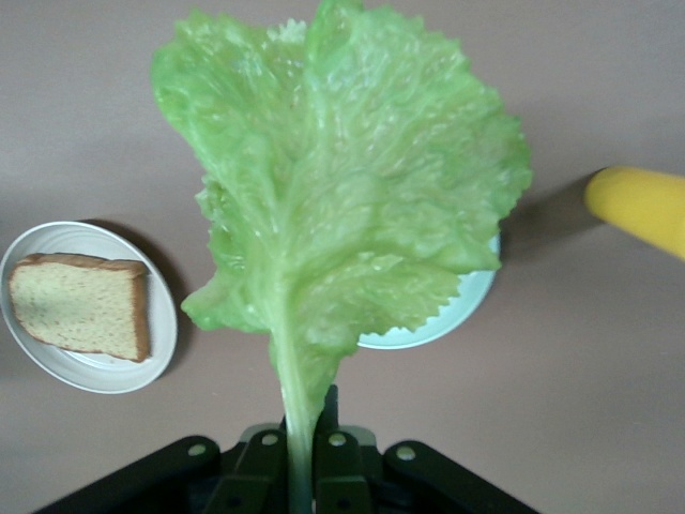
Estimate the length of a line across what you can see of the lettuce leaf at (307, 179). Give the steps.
Physical size ≈ 12.8 cm
Edges: (192, 318), (431, 32)
Size in pixels = √((431 − 192)² + (318 − 32)²) = 373 px
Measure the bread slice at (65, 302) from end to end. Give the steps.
Physical size ≈ 15.1 cm
Edges: (10, 296), (146, 312)
Size in pixels = √((146 − 10)² + (312 − 296)²) = 137 px
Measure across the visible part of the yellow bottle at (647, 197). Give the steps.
Physical size ≈ 4.8 cm
Edges: (630, 233), (661, 172)
Size in pixels = √((661 − 630)² + (233 − 172)²) = 68 px
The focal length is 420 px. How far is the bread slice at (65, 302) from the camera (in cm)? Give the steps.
Depth = focal length × physical size ÷ size in pixels = 420 × 15.1 ÷ 137 = 46.3 cm
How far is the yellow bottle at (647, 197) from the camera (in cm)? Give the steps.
Depth = focal length × physical size ÷ size in pixels = 420 × 4.8 ÷ 68 = 29.6 cm
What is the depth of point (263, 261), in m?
0.130
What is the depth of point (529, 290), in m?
0.396
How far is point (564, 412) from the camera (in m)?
0.431
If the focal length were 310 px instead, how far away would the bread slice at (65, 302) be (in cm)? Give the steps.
Depth = focal length × physical size ÷ size in pixels = 310 × 15.1 ÷ 137 = 34.2 cm
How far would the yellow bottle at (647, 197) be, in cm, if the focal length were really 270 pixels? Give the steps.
Depth = focal length × physical size ÷ size in pixels = 270 × 4.8 ÷ 68 = 19.1 cm
